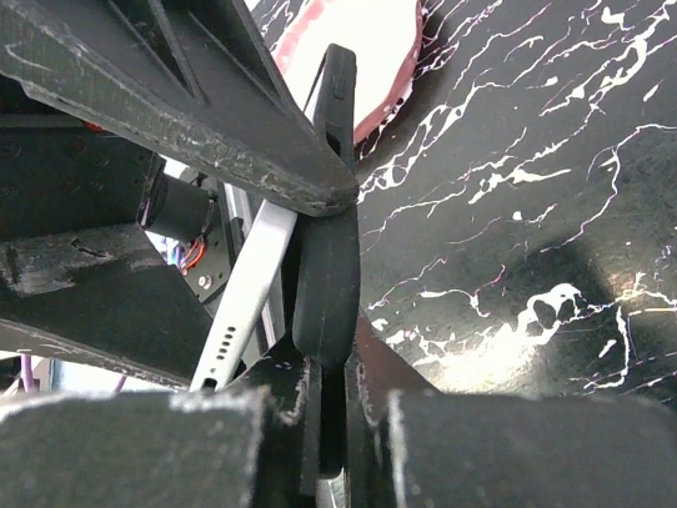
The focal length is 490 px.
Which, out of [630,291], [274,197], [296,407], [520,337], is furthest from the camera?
[520,337]

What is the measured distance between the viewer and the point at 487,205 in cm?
31.1

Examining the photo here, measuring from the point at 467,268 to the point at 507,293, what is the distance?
0.104 ft

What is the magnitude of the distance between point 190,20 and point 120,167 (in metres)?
0.060

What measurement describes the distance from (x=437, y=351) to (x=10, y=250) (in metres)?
0.234

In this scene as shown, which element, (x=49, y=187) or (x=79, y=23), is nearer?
(x=79, y=23)

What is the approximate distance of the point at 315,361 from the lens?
0.308 ft

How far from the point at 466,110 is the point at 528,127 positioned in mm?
53

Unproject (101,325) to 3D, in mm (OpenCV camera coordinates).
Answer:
(-70, 21, 144)

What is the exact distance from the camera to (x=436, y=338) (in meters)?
0.309

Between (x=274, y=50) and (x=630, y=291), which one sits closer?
(x=630, y=291)

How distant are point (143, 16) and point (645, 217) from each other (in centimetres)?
24.7

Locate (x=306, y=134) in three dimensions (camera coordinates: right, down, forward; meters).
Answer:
(-0.007, -0.027, 0.109)

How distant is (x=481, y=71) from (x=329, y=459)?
32.1 cm

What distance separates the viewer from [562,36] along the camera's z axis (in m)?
0.309

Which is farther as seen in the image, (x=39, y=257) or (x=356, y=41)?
(x=356, y=41)

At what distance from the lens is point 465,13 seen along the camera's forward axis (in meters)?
0.372

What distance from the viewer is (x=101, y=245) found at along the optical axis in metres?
0.167

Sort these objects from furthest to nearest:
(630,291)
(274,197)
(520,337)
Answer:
(520,337) > (630,291) > (274,197)

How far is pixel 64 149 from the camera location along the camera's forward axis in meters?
0.144

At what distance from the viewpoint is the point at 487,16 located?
0.356 m

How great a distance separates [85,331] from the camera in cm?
14.0

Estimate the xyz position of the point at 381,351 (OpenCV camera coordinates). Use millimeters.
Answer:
(9, 20, 100)
